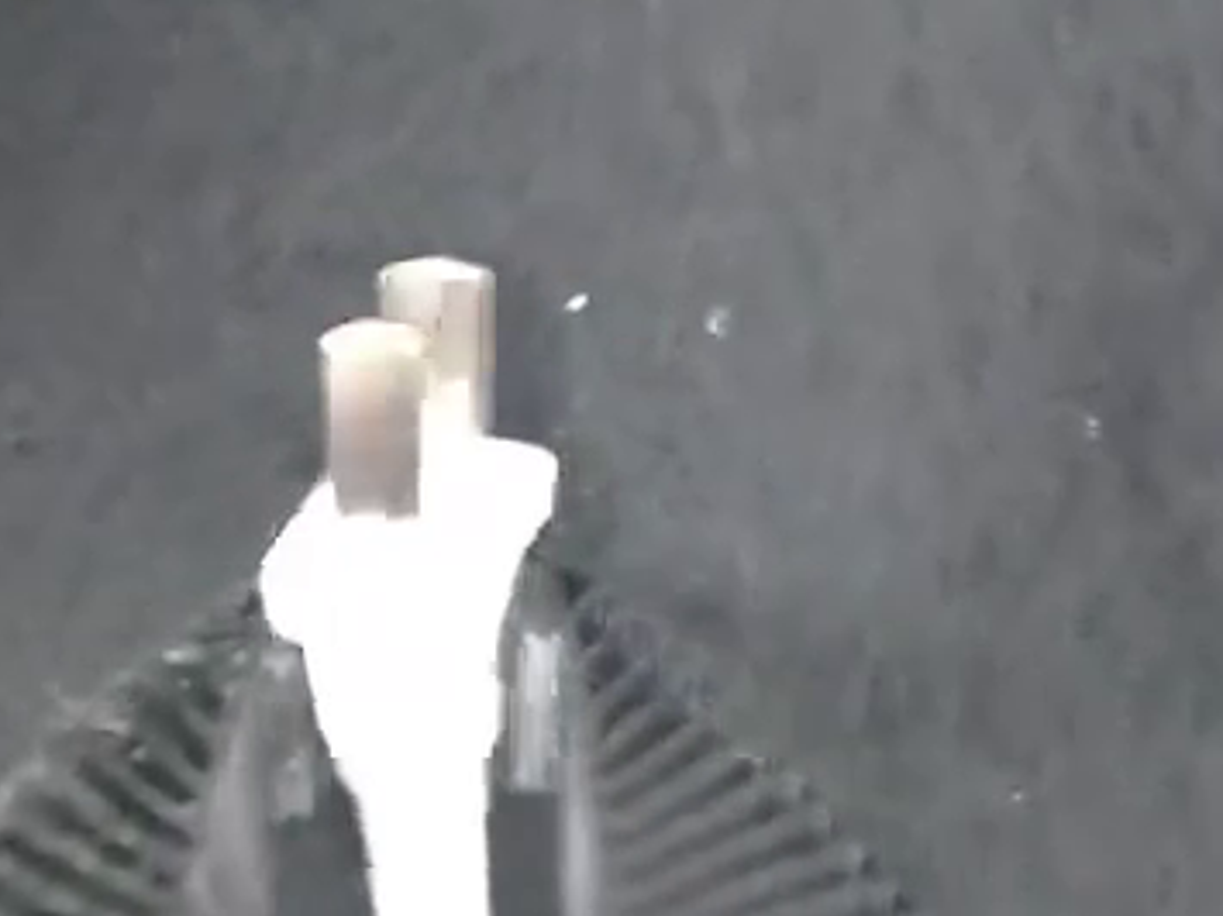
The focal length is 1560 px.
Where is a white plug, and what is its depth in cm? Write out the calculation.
Location: (394, 573)
Edges: (264, 598), (502, 634)
Size in the image = sqrt((502 - 264)^2 + (634 - 598)^2) = 241 px
Actual size ≈ 1.7 cm
Depth = focal length * actual size / size in the image = 1560 * 1.7 / 241 = 11.0 cm
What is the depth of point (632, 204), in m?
0.11
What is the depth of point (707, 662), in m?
0.12
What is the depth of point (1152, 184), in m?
0.11
